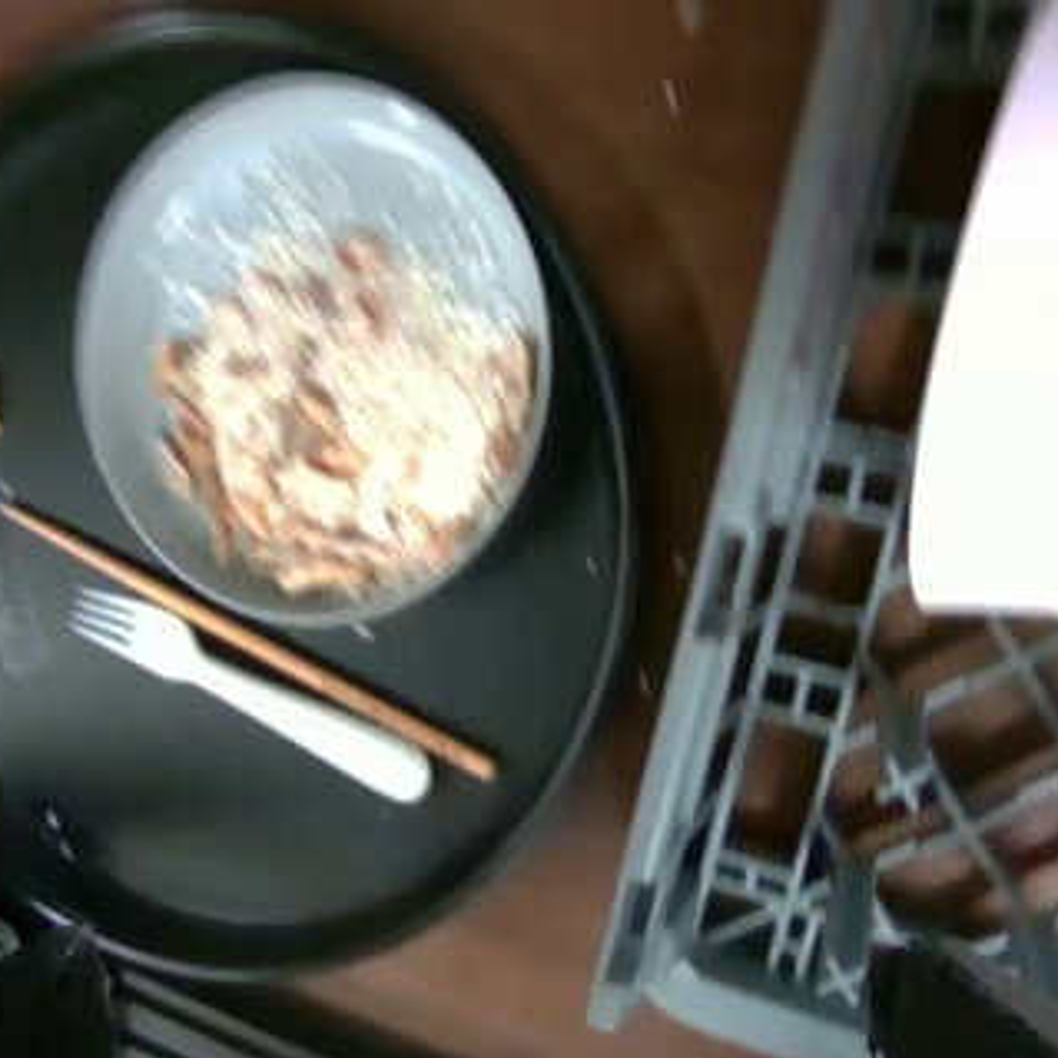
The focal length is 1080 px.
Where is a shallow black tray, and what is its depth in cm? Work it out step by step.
Position in the image: (157, 814)
Opposite edges: (26, 83), (441, 913)
Span in the image = sqrt((441 - 26)^2 + (913 - 83)^2) = 928 px
Real span: about 35.4 cm
Distance = focal length * real span / span in the image = 1080 * 35.4 / 928 = 41.2 cm
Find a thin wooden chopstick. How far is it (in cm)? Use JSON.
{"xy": [38, 525], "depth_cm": 44.9}
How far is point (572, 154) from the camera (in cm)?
36.1
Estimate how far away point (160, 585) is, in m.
0.431
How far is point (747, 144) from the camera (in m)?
0.341
